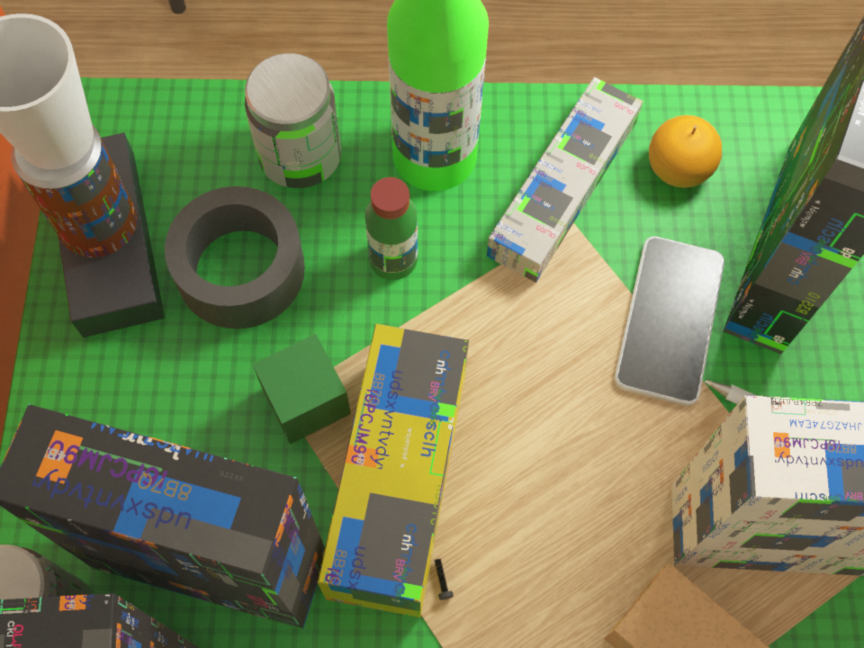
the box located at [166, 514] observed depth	64 cm
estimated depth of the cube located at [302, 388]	85 cm
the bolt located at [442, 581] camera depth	84 cm
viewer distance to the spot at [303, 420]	85 cm
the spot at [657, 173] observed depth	96 cm
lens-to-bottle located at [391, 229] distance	87 cm
